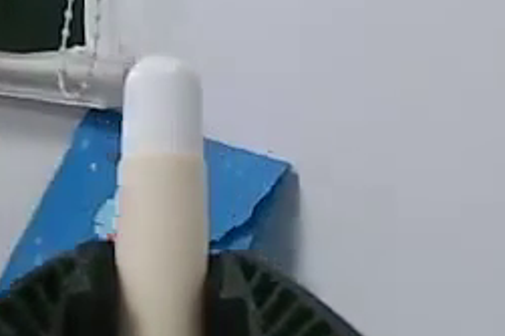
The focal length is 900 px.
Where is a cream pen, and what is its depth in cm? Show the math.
Pixel: (159, 270)
Edges: (119, 313), (202, 313)
Apparent size = 202 - 119 = 83 px
Physical size ≈ 1.2 cm
Depth = focal length * physical size / apparent size = 900 * 1.2 / 83 = 13.0 cm
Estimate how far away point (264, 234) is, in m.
0.56
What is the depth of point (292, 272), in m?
0.55
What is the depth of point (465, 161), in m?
0.47
